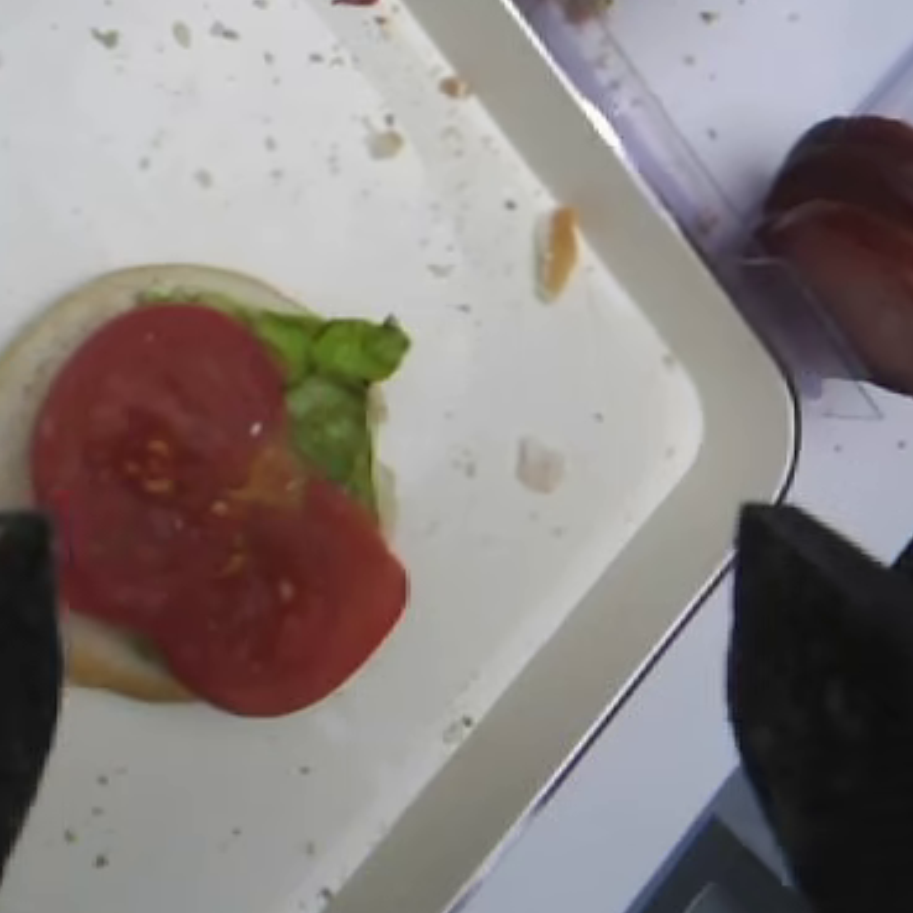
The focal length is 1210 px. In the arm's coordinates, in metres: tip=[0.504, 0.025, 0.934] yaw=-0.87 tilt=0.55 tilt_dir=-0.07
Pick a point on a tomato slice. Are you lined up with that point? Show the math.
Tomato slice: at (201, 538)
Going straight down, the gripper lands at: (144, 472)
Error right in the picture ≈ 0.010 m
Error up in the picture ≈ -0.013 m
Picture right, in the arm's axes = (cos(yaw), sin(yaw)) = (cos(-0.87), sin(-0.87)) = (0.645, -0.764)
Picture up, in the arm's axes = (-sin(yaw), cos(yaw)) = (0.764, 0.645)
Move = error right * picture right + error up * picture up = 0.010 * (0.645, -0.764) + (-0.013) * (0.764, 0.645) = (-0.003, -0.016) m
New position = tip + move = (0.504, 0.025) + (-0.003, -0.016) = (0.501, 0.009) m
Distance to move = sqrt((-0.003)^2 + (-0.016)^2) = 0.016 m
Lined up (within 0.02 m)? 0.016 < 0.02, so yes
